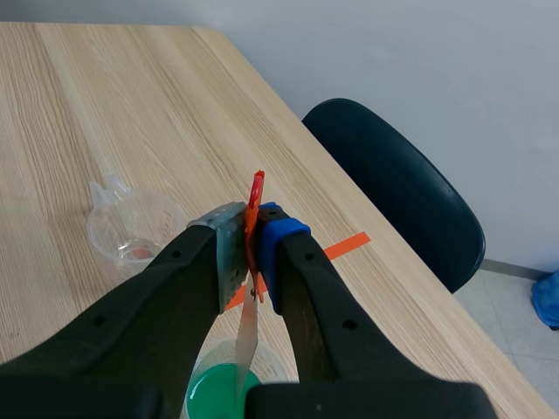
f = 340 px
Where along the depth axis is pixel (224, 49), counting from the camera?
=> 78.7 cm
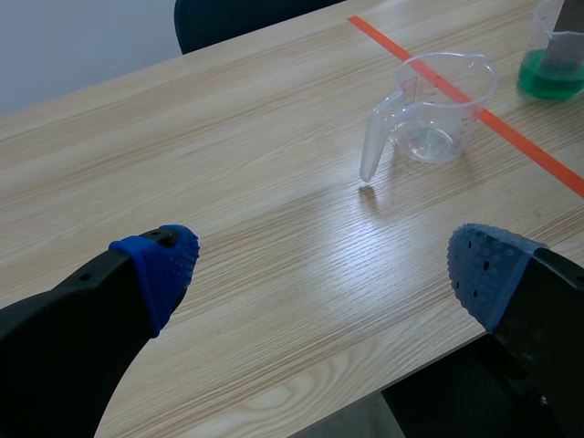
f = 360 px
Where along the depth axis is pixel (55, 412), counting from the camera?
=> 6.8 cm
